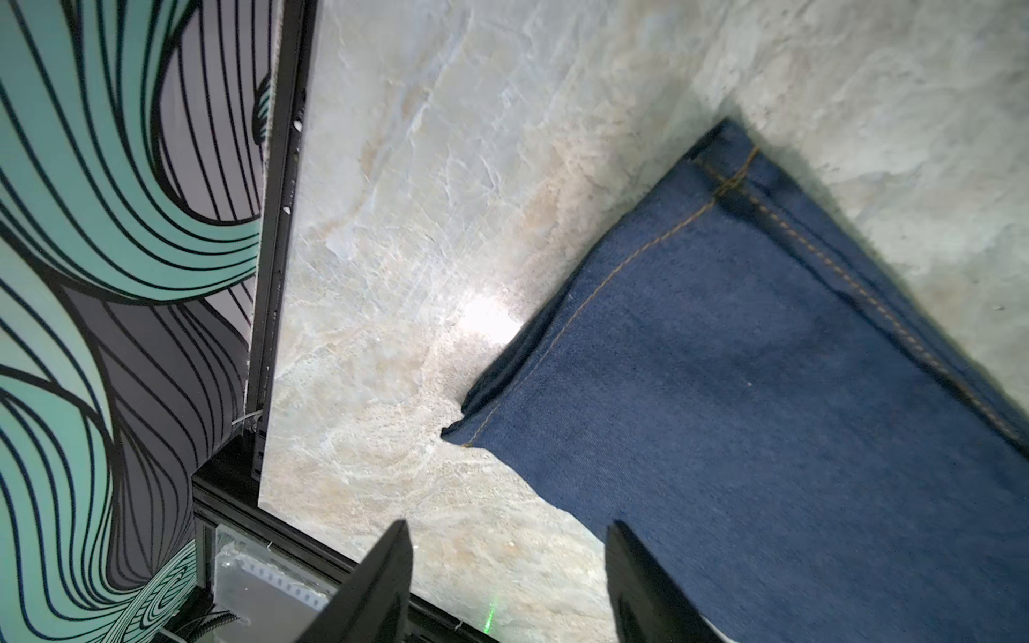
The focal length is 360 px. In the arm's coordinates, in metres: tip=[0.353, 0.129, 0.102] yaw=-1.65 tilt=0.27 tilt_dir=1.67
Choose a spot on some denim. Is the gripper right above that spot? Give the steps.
Denim: pixel (730, 398)
Going straight down, the gripper lands at: (553, 349)
Offset right in the picture ≈ 0.079 m
Offset up in the picture ≈ -0.010 m
Picture right, in the arm's axes = (cos(yaw), sin(yaw)) = (cos(-1.65), sin(-1.65)) = (-0.079, -0.997)
Picture up, in the arm's axes = (-sin(yaw), cos(yaw)) = (0.997, -0.079)
Move = offset right * picture right + offset up * picture up = 0.079 * (-0.079, -0.997) + (-0.010) * (0.997, -0.079) = (-0.016, -0.078) m
New position = tip + move = (0.353, 0.129) + (-0.016, -0.078) = (0.337, 0.051) m
Distance to move = sqrt((-0.016)^2 + (-0.078)^2) = 0.080 m
Lined up (within 0.02 m)? 0.080 >= 0.02, so no
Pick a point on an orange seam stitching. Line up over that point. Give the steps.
Orange seam stitching: pixel (726, 186)
Going straight down, the gripper lands at: (553, 349)
Offset right in the picture ≈ 0.055 m
Offset up in the picture ≈ 0.071 m
Picture right, in the arm's axes = (cos(yaw), sin(yaw)) = (cos(-1.65), sin(-1.65)) = (-0.079, -0.997)
Picture up, in the arm's axes = (-sin(yaw), cos(yaw)) = (0.997, -0.079)
Move = offset right * picture right + offset up * picture up = 0.055 * (-0.079, -0.997) + 0.071 * (0.997, -0.079) = (0.066, -0.060) m
New position = tip + move = (0.353, 0.129) + (0.066, -0.060) = (0.419, 0.069) m
Distance to move = sqrt(0.066^2 + (-0.060)^2) = 0.089 m
Lined up to begin with (within 0.02 m)? 0.089 >= 0.02, so no
